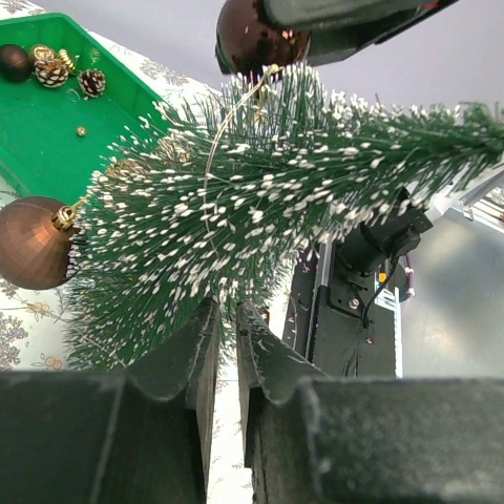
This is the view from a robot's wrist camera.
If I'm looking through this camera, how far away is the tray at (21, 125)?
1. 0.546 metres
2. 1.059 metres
1. 0.546 metres
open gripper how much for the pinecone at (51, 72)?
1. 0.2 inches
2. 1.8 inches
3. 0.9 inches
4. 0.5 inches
2. 1.8 inches
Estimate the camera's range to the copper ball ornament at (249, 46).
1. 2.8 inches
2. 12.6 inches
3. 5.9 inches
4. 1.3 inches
3. 5.9 inches
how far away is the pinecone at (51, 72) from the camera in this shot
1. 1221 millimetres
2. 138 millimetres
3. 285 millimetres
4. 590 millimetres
4. 590 millimetres
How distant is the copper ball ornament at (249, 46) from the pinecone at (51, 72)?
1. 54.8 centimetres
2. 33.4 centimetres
1. 54.8 centimetres
